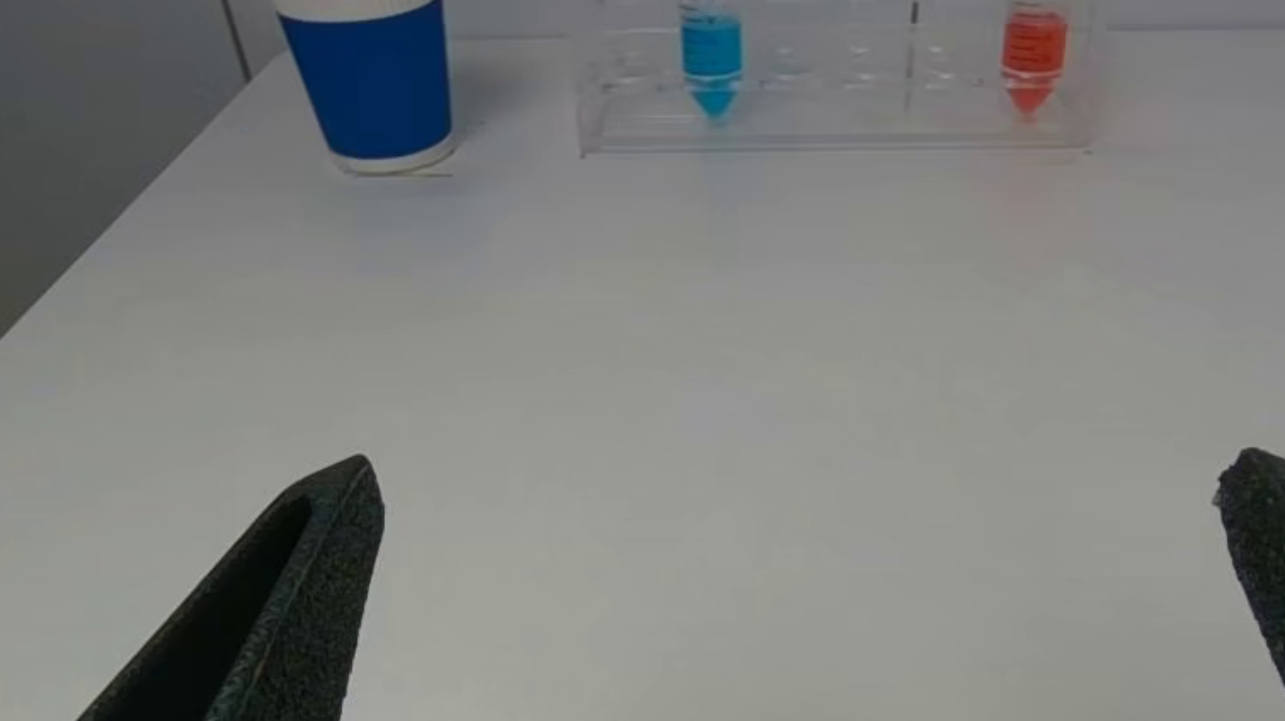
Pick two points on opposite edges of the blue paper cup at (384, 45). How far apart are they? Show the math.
Real span ≈ 6.5 cm
Opposite edges: (293, 52), (444, 42)
Span in pixels = sqrt((444 - 293)^2 + (52 - 42)^2) = 151 px
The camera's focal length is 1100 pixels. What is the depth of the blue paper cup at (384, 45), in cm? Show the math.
Depth = focal length * real span / span in pixels = 1100 * 6.5 / 151 = 47.4 cm
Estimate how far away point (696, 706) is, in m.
0.27
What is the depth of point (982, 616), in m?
0.29
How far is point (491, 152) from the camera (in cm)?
52.9
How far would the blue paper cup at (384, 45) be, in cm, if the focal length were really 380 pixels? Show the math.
Depth = focal length * real span / span in pixels = 380 * 6.5 / 151 = 16.4 cm
